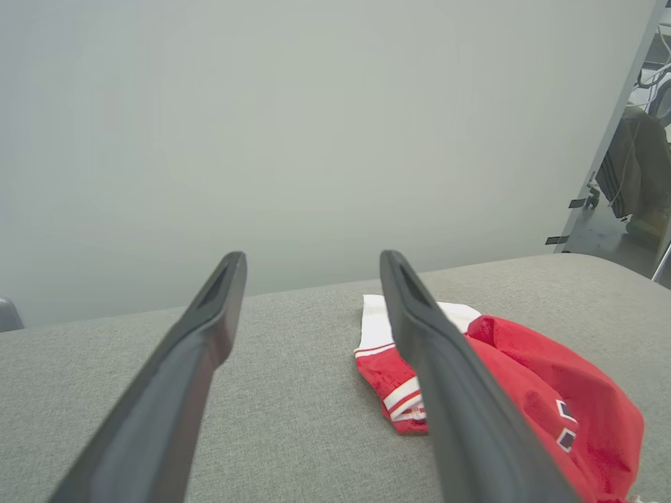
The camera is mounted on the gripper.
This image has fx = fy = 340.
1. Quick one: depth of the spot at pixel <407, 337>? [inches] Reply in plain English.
Estimated at 3.3 inches.
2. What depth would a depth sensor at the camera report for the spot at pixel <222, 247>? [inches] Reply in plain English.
That's 24.1 inches.
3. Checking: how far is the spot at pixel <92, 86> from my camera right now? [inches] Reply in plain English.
About 16.8 inches from the camera.
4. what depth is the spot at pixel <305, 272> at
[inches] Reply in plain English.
I'd say 27.3 inches.
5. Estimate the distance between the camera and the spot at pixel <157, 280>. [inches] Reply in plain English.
Roughly 24.1 inches from the viewpoint.
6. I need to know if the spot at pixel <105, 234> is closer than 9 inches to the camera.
no
